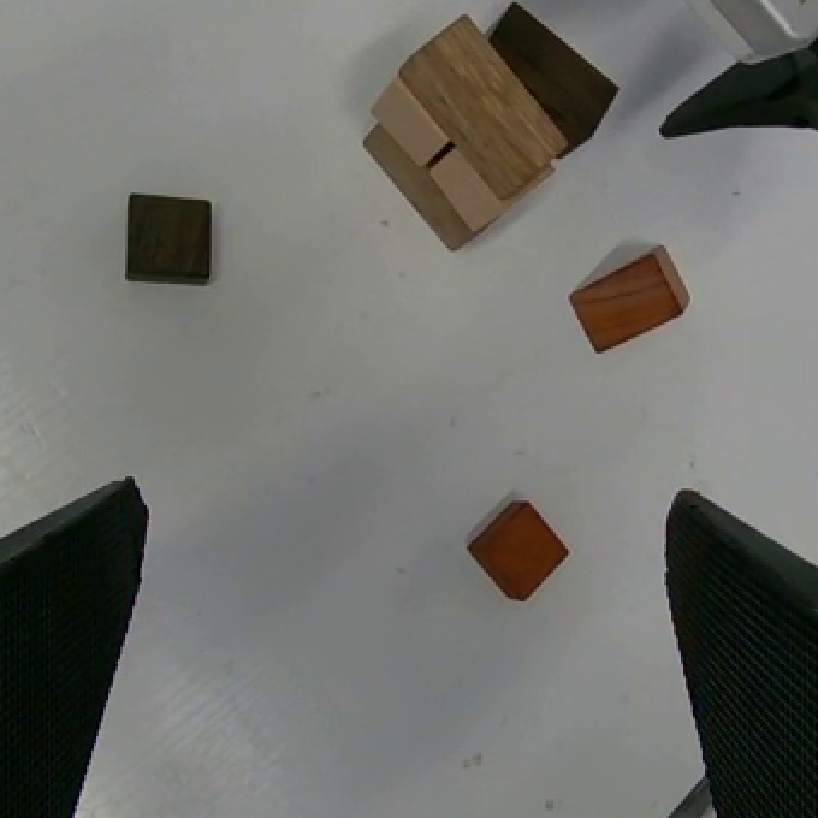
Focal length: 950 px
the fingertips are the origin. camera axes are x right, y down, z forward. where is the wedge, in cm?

(9.0, -5.8, 26.5)

